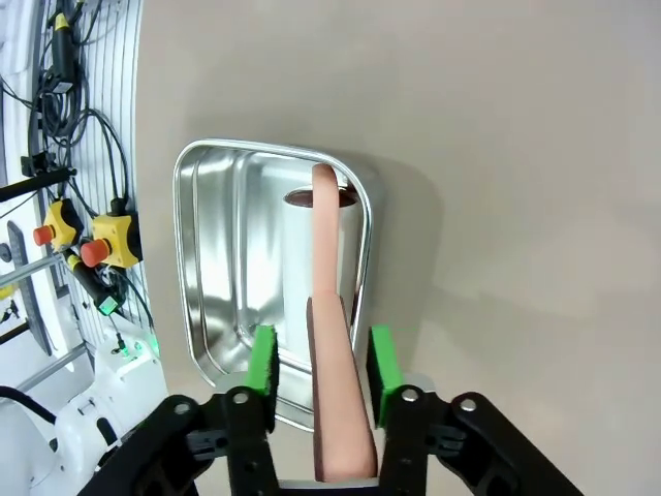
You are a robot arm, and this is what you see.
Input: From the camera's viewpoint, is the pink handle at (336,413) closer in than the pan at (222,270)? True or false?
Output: True
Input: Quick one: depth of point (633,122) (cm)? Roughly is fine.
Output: Approx. 14 cm
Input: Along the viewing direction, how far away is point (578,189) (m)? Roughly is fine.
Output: Approx. 0.17 m
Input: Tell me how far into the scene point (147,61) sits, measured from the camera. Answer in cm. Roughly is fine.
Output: Approx. 26 cm
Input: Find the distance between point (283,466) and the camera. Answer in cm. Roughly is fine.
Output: Approx. 36 cm
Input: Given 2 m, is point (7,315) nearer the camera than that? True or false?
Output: True
